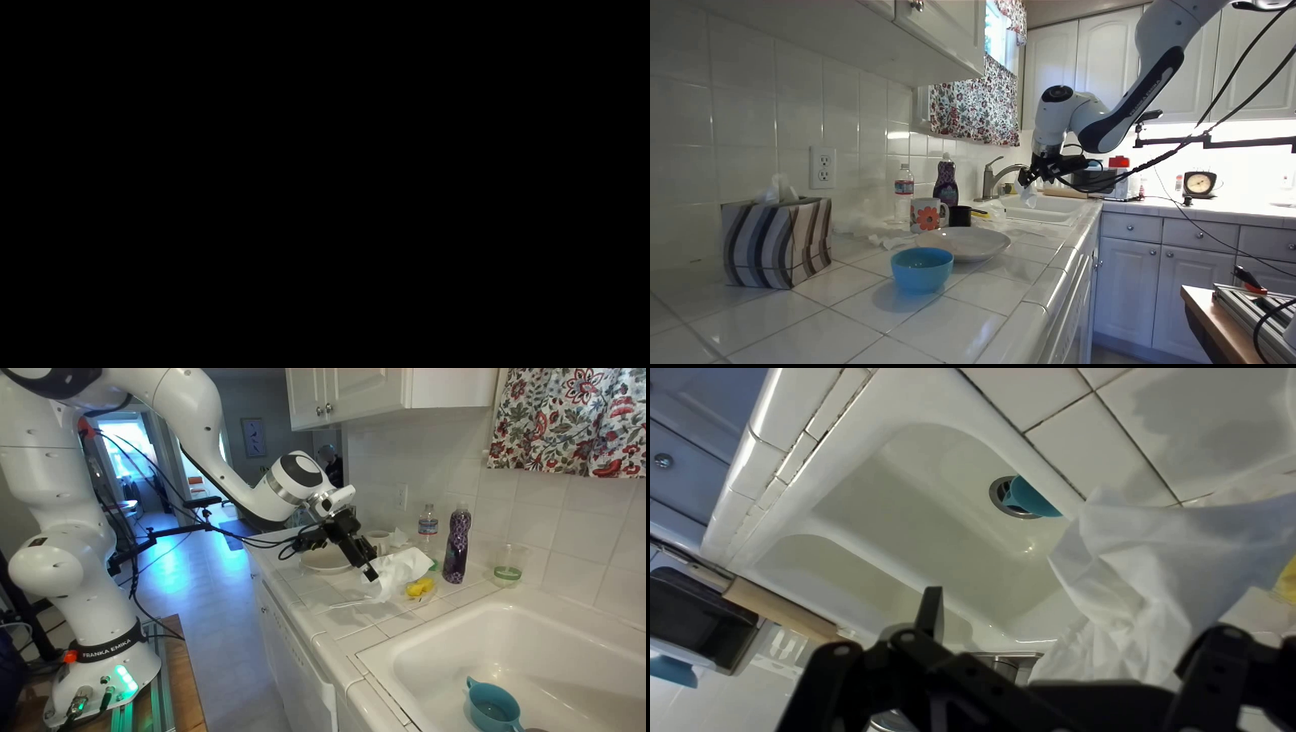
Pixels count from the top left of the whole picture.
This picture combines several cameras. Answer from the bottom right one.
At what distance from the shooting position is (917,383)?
247 mm

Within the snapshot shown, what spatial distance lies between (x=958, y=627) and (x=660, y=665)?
0.68 m

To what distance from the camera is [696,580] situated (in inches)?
32.39

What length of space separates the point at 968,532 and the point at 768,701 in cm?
90.1

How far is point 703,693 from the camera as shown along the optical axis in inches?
41.10

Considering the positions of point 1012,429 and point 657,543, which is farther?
point 657,543

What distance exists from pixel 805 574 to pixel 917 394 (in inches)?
28.62

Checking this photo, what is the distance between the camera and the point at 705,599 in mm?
844

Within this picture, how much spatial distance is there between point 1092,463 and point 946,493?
1.497 ft

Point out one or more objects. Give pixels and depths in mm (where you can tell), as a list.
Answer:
- crumpled white tissue (1140, 580): 157 mm
- drain (998, 492)

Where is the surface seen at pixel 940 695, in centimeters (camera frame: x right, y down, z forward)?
(-0.9, 3.6, 9.3)

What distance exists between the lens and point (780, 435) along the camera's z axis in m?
0.35

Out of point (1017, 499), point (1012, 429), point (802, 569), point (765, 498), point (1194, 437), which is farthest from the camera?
point (802, 569)

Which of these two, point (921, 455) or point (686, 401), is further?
point (686, 401)

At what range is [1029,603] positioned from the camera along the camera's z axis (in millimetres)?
713

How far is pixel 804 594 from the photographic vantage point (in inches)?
34.34

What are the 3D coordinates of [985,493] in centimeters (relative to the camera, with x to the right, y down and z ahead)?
(1.8, -10.9, 68.3)

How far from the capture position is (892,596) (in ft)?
3.22
